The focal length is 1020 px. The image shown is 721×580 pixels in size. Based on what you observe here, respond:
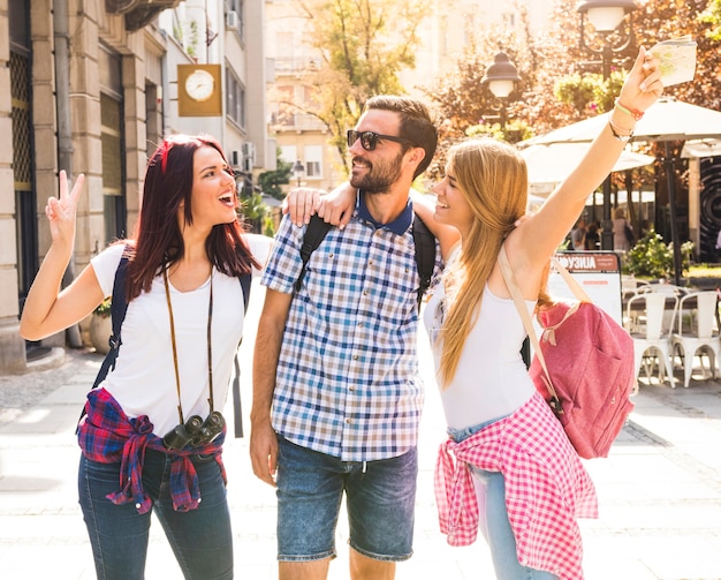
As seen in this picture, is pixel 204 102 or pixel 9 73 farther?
pixel 204 102

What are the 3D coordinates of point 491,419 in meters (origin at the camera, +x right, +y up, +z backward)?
(0.39, -0.39, -3.06)

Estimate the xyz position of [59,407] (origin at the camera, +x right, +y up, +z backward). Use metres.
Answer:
(-2.63, -1.03, -8.95)

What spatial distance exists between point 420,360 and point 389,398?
894 cm

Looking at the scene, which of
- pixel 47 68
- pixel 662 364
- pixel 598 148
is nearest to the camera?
pixel 598 148

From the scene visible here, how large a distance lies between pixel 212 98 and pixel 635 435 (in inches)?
574

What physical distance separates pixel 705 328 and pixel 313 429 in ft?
25.3

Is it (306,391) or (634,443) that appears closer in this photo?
(306,391)

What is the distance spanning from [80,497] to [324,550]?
813 millimetres

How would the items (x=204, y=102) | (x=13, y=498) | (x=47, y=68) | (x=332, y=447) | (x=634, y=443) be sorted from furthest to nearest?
1. (x=204, y=102)
2. (x=47, y=68)
3. (x=634, y=443)
4. (x=13, y=498)
5. (x=332, y=447)

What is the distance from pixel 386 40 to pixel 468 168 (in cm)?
4187

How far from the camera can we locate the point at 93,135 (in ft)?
46.9

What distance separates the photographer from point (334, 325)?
3387 millimetres

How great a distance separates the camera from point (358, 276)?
343 centimetres

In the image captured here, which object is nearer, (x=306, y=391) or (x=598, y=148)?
(x=598, y=148)

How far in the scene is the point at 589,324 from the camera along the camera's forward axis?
123 inches

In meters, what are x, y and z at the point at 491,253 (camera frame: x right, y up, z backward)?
(0.39, 0.11, -3.08)

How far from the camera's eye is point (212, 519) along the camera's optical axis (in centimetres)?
312

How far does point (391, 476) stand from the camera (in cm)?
345

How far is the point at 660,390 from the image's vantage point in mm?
10031

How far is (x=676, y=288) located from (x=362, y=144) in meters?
8.09

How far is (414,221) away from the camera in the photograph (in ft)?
11.8

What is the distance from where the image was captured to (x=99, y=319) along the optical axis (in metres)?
12.5
